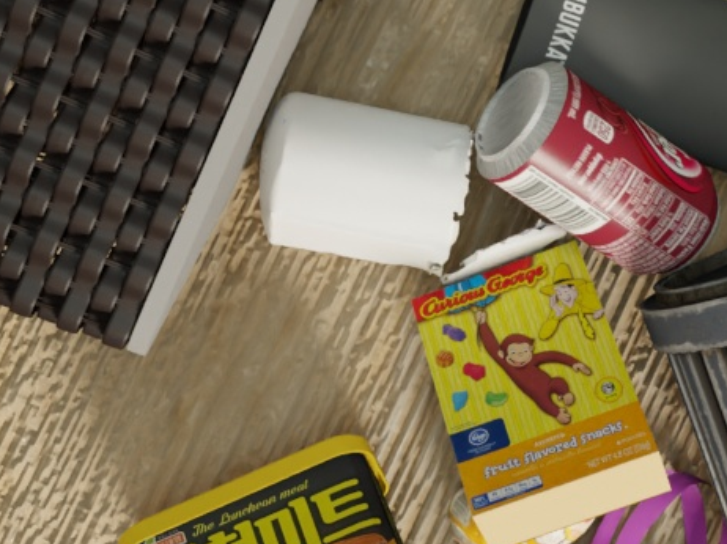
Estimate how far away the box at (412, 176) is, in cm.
72.3
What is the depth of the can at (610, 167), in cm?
68.8
